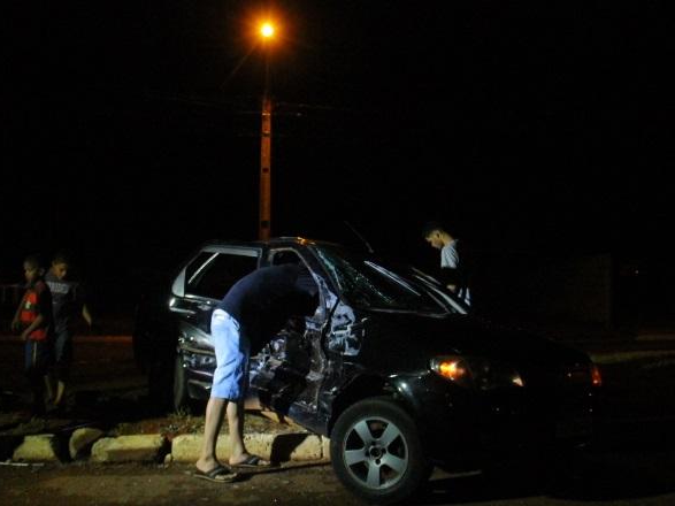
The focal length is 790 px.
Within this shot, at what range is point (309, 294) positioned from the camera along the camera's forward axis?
5528 millimetres

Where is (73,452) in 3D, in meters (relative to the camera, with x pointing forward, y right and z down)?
(5.97, -2.01, 1.51)

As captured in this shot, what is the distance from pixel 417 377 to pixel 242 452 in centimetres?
163

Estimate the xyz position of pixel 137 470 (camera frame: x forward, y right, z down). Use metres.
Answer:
(5.78, -1.47, 1.60)

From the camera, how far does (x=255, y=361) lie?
19.6ft

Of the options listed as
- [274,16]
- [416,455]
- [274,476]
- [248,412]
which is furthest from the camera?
[274,16]

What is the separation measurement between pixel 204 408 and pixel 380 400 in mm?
2765

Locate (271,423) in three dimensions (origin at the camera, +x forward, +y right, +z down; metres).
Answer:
(6.81, -0.57, 1.48)

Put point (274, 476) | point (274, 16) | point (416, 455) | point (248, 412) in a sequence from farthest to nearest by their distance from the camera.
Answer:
point (274, 16) > point (248, 412) > point (274, 476) > point (416, 455)

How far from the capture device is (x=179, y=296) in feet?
22.7

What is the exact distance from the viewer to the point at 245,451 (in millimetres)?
5733

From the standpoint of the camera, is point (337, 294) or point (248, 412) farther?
point (248, 412)

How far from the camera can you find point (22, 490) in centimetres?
527

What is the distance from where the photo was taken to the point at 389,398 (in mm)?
4952

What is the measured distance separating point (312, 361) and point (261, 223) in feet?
38.0

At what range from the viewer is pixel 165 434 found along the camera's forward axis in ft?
20.8

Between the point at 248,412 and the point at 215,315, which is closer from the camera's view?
the point at 215,315

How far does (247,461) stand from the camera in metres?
5.69

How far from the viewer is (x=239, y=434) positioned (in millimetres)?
5671

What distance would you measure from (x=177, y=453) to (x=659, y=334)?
63.0 ft

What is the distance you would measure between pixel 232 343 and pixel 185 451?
1100mm

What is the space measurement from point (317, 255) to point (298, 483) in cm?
165
